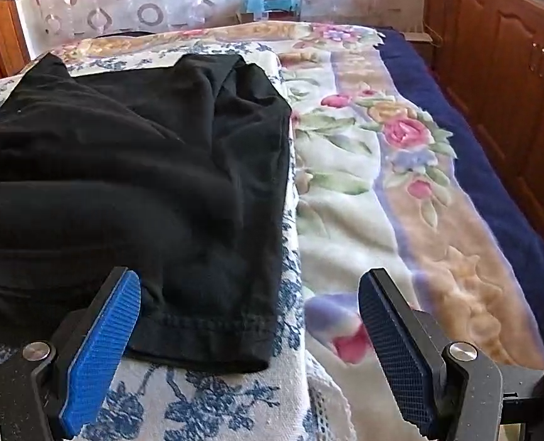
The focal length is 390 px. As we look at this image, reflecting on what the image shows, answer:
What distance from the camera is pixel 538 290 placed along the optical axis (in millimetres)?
470

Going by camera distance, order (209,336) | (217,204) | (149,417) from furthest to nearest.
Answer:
(217,204) > (209,336) > (149,417)

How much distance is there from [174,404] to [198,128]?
0.687 ft

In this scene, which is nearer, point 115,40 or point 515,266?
point 515,266

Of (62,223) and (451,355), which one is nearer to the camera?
(451,355)

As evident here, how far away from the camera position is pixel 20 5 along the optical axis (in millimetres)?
1777

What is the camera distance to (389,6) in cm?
178.7

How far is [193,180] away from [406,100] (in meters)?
0.812

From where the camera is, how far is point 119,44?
1305 millimetres

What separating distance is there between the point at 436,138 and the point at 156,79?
0.616 m

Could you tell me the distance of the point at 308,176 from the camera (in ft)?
2.106

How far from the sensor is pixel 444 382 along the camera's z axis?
7.1 centimetres

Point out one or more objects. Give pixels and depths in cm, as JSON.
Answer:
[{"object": "dark blue cover", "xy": [472, 149], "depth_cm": 73.9}, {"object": "black garment", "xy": [120, 180], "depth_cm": 22.3}, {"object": "floral blanket", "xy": [378, 187], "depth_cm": 64.6}]

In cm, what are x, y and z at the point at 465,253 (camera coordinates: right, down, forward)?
(28.9, 5.5, 53.8)

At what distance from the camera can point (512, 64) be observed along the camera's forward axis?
110.6cm

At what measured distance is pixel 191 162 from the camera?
0.251m

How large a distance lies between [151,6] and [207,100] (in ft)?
6.415

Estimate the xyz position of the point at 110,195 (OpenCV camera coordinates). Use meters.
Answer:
(-0.092, -0.013, 0.210)
